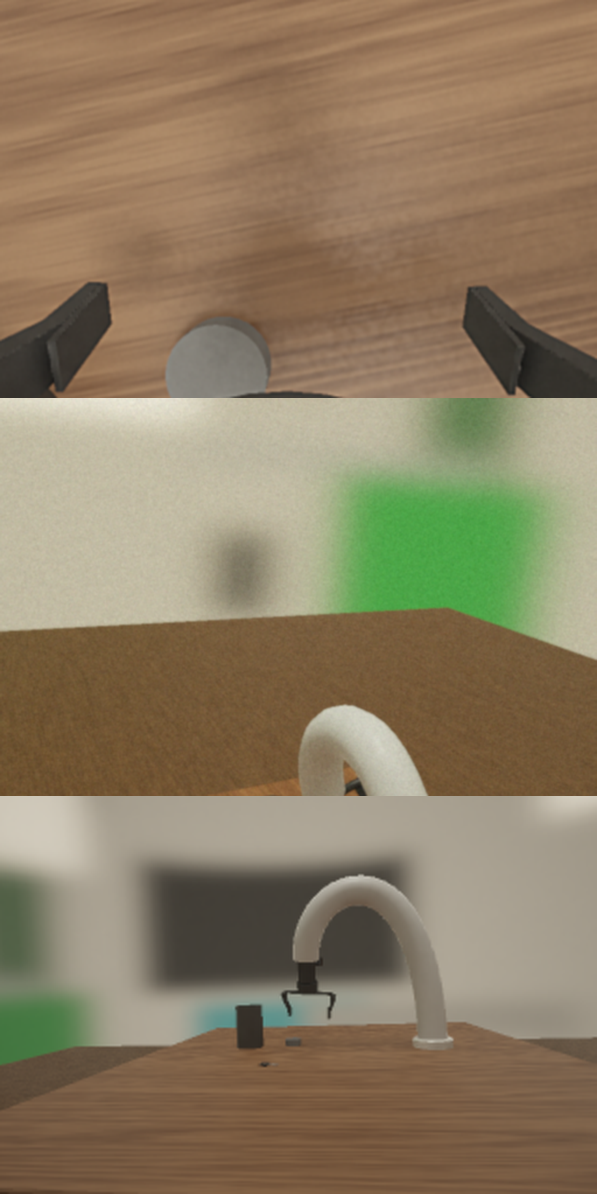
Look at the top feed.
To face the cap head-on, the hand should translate 3.0 cm left and 5.0 cm down.
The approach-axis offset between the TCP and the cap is 4.2 cm.
